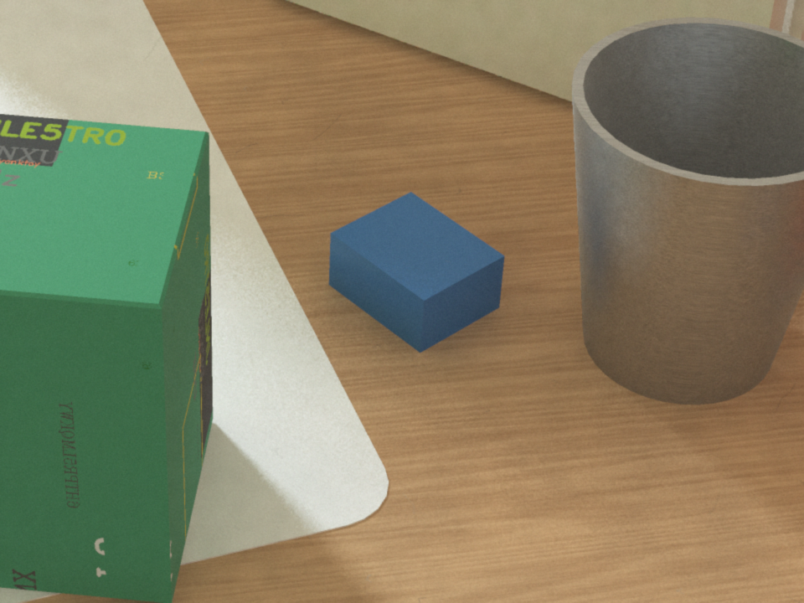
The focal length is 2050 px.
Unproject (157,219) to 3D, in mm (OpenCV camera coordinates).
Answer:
(-56, -19, 470)

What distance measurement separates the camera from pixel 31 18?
0.713 m

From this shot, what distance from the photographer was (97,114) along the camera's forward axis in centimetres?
67.0

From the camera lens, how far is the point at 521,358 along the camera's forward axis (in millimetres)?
587

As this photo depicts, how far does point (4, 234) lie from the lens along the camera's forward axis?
1.521ft

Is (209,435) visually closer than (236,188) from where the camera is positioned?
Yes

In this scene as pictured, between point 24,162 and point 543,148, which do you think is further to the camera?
point 543,148

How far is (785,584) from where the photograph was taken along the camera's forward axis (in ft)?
1.720

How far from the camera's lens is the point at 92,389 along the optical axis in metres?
0.464

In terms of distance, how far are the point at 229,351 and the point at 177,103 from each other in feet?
0.413

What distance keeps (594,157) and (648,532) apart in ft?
0.324

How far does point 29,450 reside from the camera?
0.478 m

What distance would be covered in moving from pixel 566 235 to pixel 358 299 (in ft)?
0.243

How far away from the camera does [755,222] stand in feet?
1.715

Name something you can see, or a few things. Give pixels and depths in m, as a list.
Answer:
- cup [682,237]: 0.529 m

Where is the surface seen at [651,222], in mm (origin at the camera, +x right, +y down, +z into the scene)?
(64, -20, 530)

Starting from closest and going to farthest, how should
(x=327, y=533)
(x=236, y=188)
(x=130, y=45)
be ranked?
(x=327, y=533), (x=236, y=188), (x=130, y=45)

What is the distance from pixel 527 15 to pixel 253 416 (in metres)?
0.187
